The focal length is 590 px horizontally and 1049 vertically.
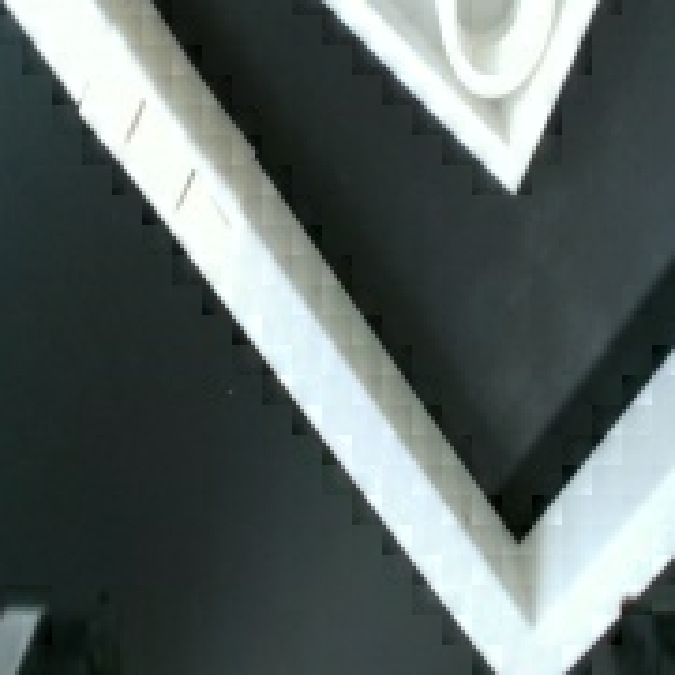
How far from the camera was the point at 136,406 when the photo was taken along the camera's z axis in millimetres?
256

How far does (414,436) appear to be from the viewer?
228mm

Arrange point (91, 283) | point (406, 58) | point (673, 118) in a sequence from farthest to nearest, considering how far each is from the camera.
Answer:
point (91, 283), point (673, 118), point (406, 58)

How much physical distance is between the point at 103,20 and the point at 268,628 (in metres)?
0.173

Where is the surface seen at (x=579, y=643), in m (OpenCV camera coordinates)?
(0.097, 0.069, 0.240)

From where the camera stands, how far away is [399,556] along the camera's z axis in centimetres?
26.9

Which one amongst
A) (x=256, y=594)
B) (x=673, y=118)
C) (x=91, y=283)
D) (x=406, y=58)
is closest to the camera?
(x=406, y=58)

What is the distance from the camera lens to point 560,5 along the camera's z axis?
17.8cm

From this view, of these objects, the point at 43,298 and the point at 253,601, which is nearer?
the point at 43,298

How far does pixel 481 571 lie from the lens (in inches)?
9.16

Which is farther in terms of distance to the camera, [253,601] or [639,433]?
[253,601]

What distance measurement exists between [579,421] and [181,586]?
0.183 meters

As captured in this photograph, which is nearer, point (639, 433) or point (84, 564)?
point (639, 433)

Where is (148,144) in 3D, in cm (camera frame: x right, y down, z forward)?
(-6.2, -3.6, 19.4)

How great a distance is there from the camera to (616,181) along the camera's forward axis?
216 millimetres

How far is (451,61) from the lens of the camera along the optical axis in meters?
0.181

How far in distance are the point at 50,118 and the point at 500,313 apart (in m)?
0.177

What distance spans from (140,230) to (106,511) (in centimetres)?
8.4

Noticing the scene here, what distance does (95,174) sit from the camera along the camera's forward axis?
0.228 metres

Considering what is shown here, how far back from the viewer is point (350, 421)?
0.218m

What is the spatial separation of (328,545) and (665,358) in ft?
0.474

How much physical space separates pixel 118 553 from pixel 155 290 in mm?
83

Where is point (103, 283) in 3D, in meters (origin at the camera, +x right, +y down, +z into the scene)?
(-0.095, -0.012, 0.240)
